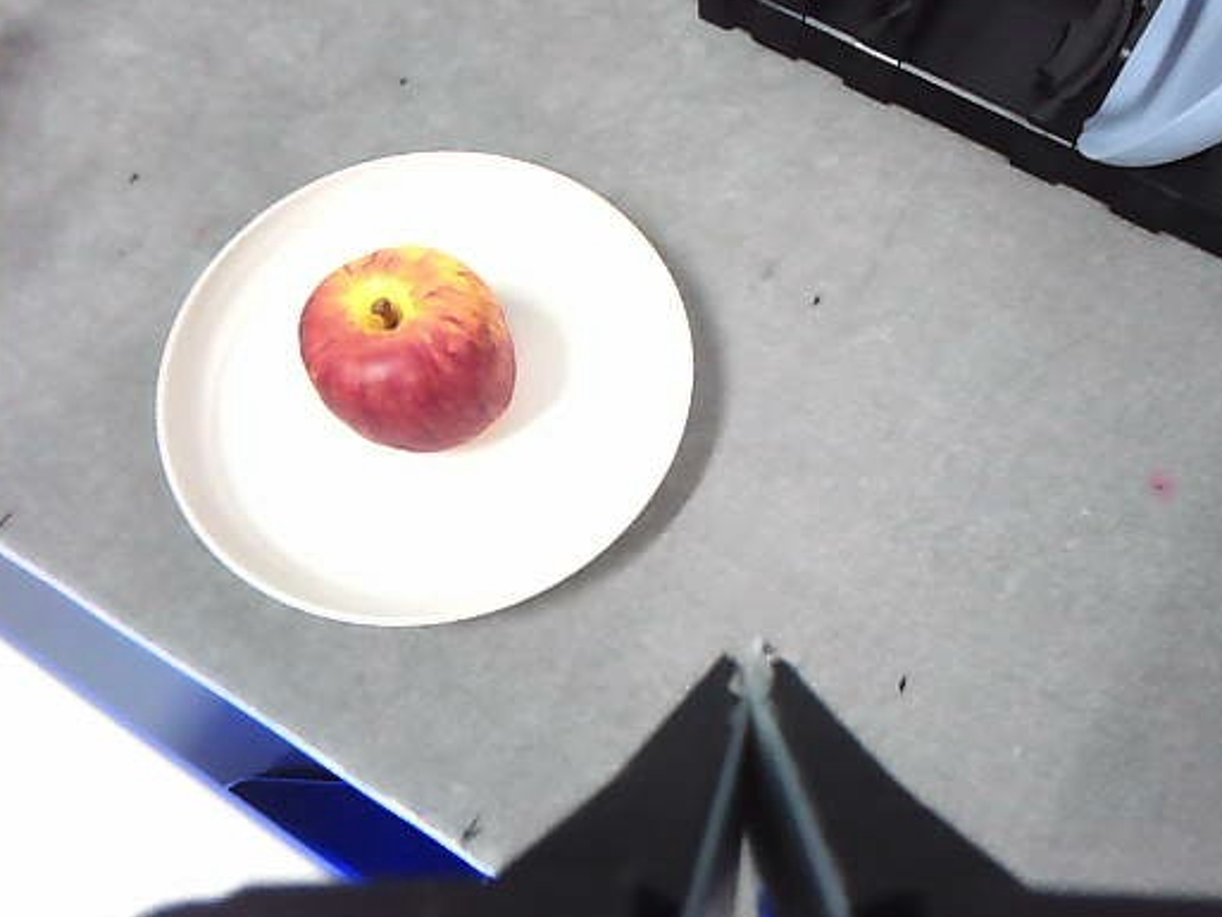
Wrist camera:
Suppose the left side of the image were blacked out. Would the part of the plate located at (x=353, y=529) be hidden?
Yes.
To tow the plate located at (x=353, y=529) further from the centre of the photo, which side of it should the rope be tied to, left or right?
Left.
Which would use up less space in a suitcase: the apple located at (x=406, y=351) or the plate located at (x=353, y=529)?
The apple.
